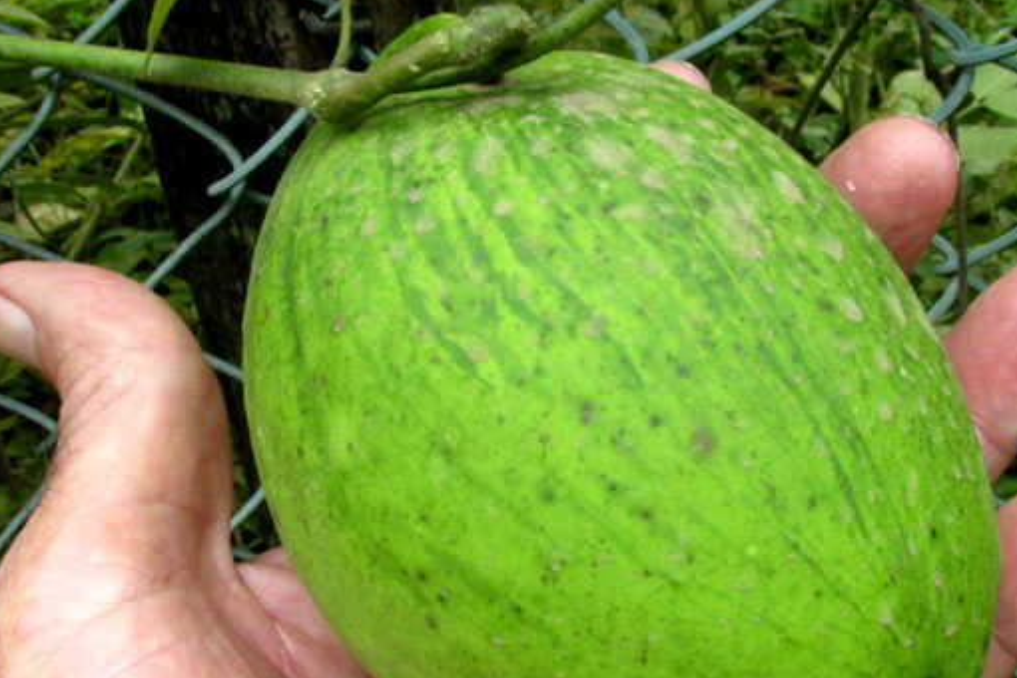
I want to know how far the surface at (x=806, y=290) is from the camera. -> 0.294 m
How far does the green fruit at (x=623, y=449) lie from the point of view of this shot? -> 0.279 m
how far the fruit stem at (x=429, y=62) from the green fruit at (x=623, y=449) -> 0.063 m
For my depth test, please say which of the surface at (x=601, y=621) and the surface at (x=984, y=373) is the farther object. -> The surface at (x=984, y=373)
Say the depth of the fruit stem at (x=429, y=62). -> 0.302 m
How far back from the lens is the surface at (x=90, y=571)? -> 0.363 m
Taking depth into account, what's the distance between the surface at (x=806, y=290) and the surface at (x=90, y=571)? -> 0.136 m
